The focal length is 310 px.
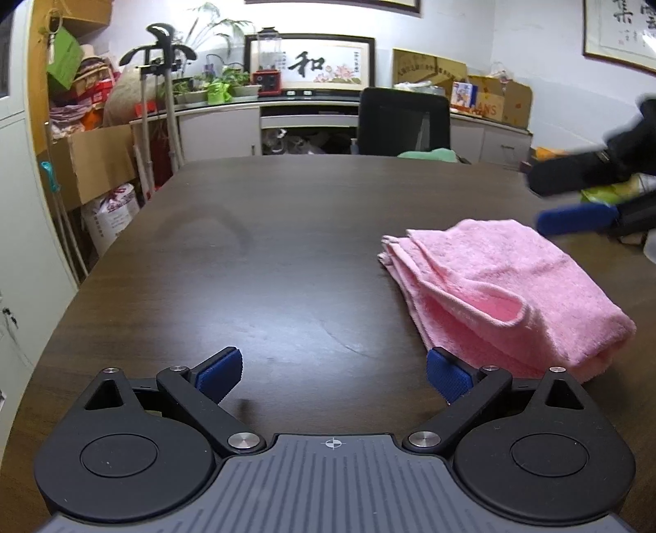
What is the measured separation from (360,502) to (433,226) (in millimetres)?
320

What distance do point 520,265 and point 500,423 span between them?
0.608ft

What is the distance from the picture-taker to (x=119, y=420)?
56mm

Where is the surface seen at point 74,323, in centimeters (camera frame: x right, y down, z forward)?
(-20.9, 3.8, 17.5)

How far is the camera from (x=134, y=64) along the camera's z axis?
1153 mm

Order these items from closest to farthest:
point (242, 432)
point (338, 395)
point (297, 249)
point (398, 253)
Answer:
1. point (242, 432)
2. point (338, 395)
3. point (398, 253)
4. point (297, 249)

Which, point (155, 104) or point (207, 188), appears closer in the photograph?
point (207, 188)

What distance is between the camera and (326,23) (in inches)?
59.36

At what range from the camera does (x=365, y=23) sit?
60.29 inches

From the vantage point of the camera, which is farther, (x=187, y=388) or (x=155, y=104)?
(x=155, y=104)

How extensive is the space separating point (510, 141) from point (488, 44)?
976 millimetres

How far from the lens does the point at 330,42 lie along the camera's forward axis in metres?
1.584

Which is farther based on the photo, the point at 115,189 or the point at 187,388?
the point at 115,189

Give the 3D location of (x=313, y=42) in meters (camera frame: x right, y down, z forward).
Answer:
(-0.147, -1.541, 1.570)

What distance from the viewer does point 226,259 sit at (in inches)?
10.07

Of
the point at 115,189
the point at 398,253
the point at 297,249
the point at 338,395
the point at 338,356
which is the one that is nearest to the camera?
the point at 338,395

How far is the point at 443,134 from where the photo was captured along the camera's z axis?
1.283 meters

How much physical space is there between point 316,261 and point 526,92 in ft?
6.881

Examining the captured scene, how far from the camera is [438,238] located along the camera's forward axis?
0.796ft

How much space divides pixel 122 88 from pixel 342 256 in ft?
6.031

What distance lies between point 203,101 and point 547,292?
166.8cm

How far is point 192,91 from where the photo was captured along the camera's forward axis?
1295 mm

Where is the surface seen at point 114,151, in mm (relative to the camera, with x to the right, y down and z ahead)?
(-1132, -638, 1159)
